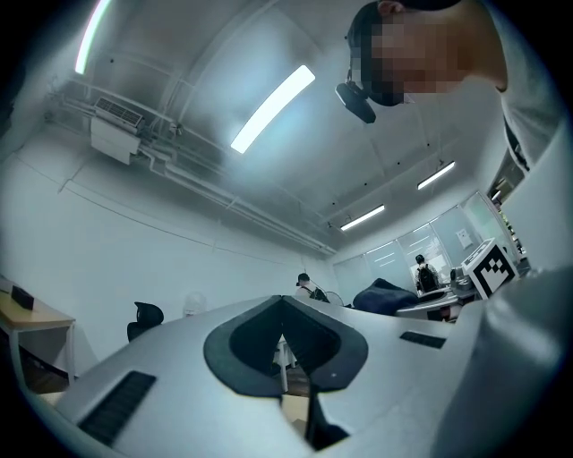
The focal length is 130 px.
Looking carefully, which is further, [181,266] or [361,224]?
[361,224]

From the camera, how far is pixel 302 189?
3189 millimetres

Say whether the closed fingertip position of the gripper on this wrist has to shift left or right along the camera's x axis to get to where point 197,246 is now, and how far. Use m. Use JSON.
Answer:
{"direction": "left", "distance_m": 1.311}

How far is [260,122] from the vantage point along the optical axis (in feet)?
4.004

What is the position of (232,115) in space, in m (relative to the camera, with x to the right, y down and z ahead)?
(-0.804, -1.738, 1.634)

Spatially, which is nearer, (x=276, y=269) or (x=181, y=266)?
(x=181, y=266)

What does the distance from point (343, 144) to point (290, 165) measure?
116.1 cm

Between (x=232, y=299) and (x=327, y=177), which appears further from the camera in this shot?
(x=327, y=177)

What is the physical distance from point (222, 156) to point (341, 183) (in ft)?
9.086

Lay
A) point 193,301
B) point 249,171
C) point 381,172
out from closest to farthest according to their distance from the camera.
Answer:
point 193,301
point 249,171
point 381,172

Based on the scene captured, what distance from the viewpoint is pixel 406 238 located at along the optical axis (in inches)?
119.97

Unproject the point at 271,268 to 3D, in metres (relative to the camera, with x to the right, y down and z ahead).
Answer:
(-0.268, 0.817, 2.682)

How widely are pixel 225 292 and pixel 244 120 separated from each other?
2.651m

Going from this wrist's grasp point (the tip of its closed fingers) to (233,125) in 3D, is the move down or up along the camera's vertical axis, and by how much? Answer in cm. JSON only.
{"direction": "up", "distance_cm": 169.9}

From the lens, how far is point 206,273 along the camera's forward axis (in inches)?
68.19

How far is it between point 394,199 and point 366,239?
5.149 ft

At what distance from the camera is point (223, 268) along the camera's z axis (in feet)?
6.402

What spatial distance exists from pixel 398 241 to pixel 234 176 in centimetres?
449.5

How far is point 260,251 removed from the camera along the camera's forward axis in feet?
8.814

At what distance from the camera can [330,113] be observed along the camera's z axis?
1806mm

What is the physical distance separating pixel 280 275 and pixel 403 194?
4.386 metres

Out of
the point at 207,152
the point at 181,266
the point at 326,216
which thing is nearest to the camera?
the point at 181,266

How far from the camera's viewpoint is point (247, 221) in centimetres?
279.5

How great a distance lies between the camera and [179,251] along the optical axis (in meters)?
1.572

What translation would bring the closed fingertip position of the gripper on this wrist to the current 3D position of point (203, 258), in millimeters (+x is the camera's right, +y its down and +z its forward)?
(-1204, 391, 1684)

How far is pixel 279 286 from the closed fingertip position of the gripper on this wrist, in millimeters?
2739

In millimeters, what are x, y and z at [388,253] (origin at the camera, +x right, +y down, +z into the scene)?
(2983, 717, 3321)
